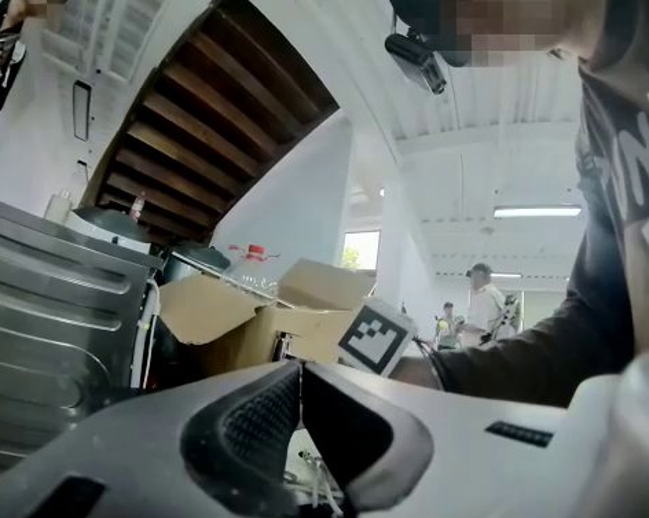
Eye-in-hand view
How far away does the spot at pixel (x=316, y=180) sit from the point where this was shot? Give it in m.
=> 1.64 metres
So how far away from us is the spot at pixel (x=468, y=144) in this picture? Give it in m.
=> 1.65 metres
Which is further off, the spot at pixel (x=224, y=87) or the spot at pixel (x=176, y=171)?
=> The spot at pixel (x=176, y=171)
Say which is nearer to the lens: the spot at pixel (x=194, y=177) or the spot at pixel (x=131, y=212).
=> The spot at pixel (x=131, y=212)
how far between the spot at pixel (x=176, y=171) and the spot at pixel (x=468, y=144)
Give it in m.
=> 2.77 metres
